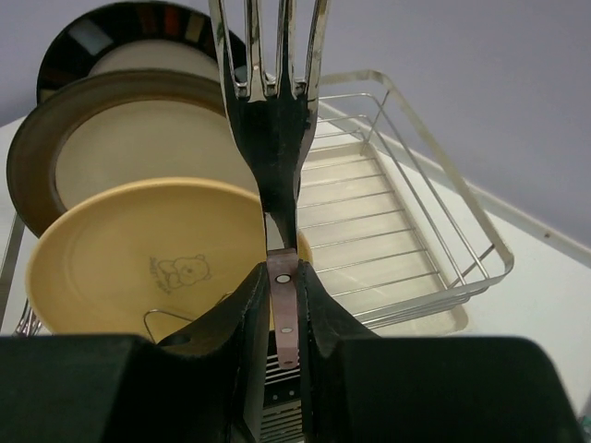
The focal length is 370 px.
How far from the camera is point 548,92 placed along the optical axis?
1.338 ft

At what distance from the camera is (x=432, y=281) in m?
0.410

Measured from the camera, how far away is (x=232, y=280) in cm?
30.0

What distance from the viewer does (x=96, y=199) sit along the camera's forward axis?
20.6 centimetres

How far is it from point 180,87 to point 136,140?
6.3 cm

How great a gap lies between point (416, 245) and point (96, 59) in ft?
1.249

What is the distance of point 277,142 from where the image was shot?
0.109 m

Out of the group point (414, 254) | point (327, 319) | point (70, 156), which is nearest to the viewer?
point (327, 319)

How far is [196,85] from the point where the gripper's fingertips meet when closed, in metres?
0.154

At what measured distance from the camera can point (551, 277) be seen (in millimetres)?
446

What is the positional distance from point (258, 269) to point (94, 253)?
161 mm

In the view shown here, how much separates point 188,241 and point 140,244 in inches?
1.29

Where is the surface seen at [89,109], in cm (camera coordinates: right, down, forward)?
(-13.7, -7.6, 23.9)

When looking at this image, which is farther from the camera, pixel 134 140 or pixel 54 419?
pixel 134 140

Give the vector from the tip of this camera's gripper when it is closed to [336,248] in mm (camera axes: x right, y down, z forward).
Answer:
(51, 10, 280)

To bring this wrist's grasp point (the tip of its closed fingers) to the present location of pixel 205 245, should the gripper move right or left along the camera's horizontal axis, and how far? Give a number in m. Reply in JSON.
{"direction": "left", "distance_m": 0.064}

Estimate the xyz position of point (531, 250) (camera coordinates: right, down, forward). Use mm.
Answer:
(304, 34, 470)

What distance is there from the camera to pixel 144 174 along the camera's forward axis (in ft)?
0.965

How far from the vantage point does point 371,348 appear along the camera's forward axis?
0.033 metres

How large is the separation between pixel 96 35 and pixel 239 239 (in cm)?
21.3

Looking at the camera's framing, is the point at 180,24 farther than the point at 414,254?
No

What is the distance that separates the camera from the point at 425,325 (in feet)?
1.241

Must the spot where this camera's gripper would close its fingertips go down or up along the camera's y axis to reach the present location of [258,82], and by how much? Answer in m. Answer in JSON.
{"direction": "up", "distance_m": 0.058}

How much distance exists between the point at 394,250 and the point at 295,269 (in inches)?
12.43

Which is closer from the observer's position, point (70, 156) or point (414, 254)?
point (70, 156)

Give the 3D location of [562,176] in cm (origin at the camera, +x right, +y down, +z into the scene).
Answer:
(33.4, -6.0, 45.3)

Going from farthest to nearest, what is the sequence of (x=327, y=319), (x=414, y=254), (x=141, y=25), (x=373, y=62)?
1. (x=373, y=62)
2. (x=414, y=254)
3. (x=141, y=25)
4. (x=327, y=319)
